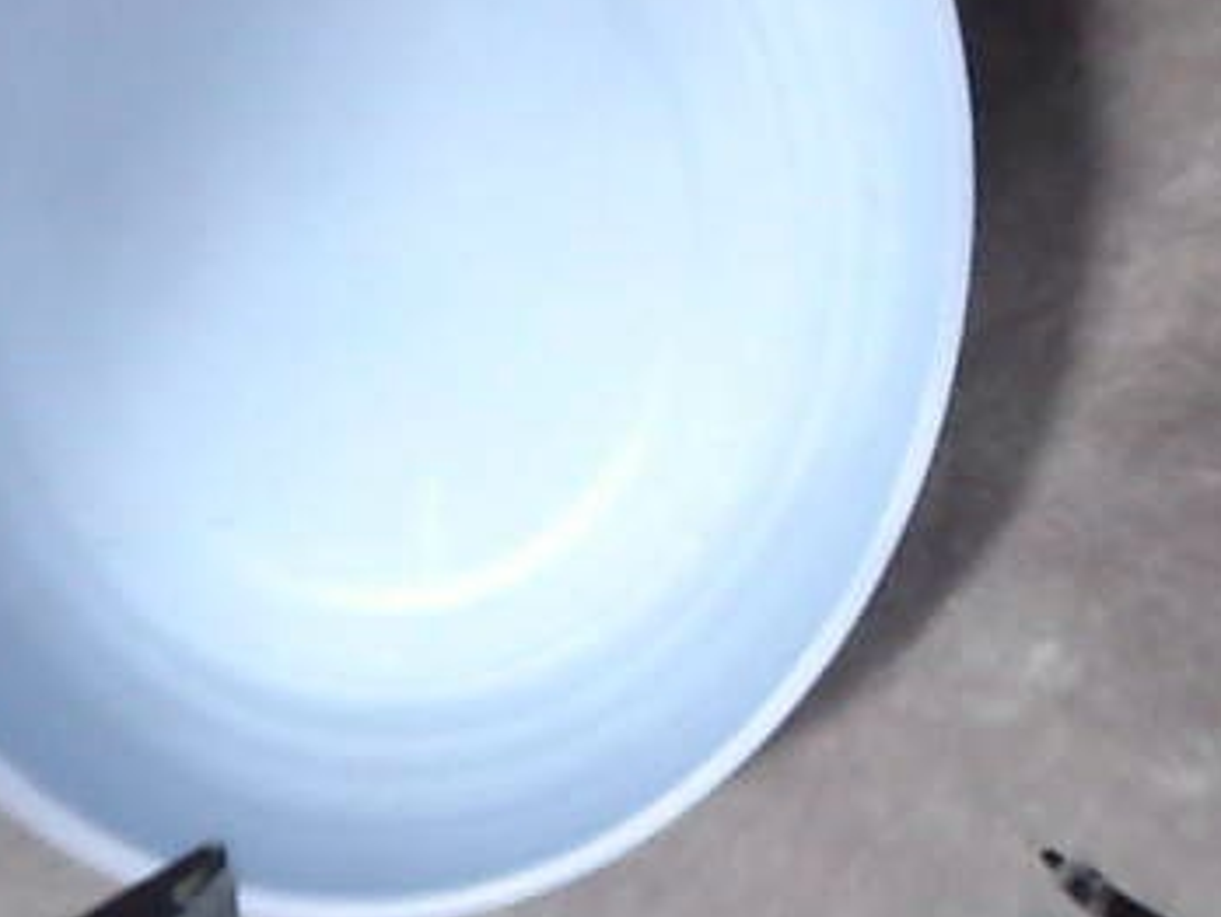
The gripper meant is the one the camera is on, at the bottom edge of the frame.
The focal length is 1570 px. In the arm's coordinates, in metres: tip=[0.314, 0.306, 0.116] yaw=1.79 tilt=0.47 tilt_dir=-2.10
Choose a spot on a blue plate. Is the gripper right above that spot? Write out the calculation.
Blue plate: pixel (383, 313)
Spot straight below the gripper: (892, 727)
Error right in the image: about -0.081 m
Error up in the image: about 0.061 m
Image right, in the arm's axes = (cos(yaw), sin(yaw)) = (cos(1.79), sin(1.79)) = (-0.217, 0.976)
Image up, in the arm's axes = (-sin(yaw), cos(yaw)) = (-0.976, -0.217)
Move = error right * image right + error up * image up = -0.081 * (-0.217, 0.976) + 0.061 * (-0.976, -0.217) = (-0.042, -0.092) m
Goal = tip + move = (0.314, 0.306) + (-0.042, -0.092) = (0.272, 0.214) m
Distance to move = sqrt((-0.042)^2 + (-0.092)^2) = 0.101 m
Lined up (within 0.02 m)? 0.101 >= 0.02, so no
